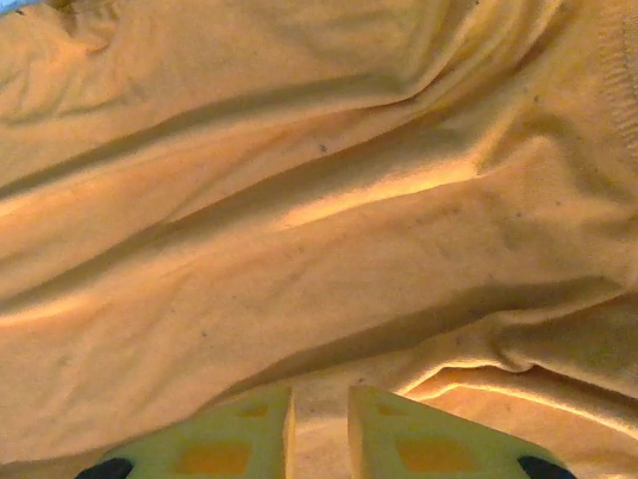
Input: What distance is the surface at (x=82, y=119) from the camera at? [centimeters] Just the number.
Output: 25.3
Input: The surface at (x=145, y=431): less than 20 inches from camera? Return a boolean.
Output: true
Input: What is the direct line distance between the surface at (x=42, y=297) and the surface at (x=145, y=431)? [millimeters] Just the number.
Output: 107
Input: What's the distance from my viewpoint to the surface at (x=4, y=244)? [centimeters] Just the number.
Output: 29.6
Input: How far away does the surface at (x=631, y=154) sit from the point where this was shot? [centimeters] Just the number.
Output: 16.0
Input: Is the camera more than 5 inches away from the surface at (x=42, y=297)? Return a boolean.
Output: true
